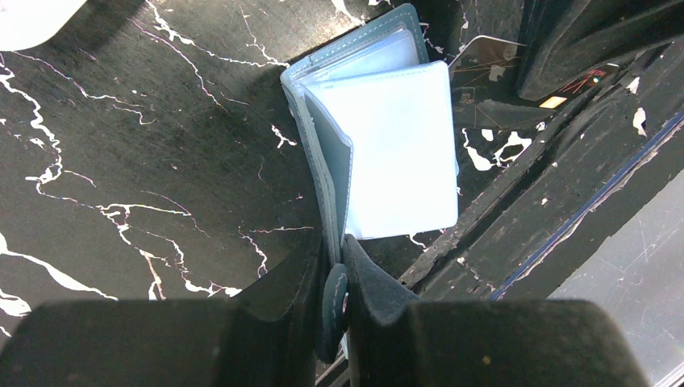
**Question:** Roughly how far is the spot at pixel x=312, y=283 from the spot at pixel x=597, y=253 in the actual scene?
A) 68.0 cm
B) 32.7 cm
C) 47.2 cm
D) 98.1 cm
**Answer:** B) 32.7 cm

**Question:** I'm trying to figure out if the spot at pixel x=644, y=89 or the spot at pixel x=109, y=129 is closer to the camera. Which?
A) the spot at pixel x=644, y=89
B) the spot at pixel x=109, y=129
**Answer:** B) the spot at pixel x=109, y=129

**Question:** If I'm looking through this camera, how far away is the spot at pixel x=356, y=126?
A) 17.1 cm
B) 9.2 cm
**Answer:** A) 17.1 cm

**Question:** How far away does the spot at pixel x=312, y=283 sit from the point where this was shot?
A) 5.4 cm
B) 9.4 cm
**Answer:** B) 9.4 cm

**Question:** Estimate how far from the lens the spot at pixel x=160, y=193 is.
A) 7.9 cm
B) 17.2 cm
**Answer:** B) 17.2 cm

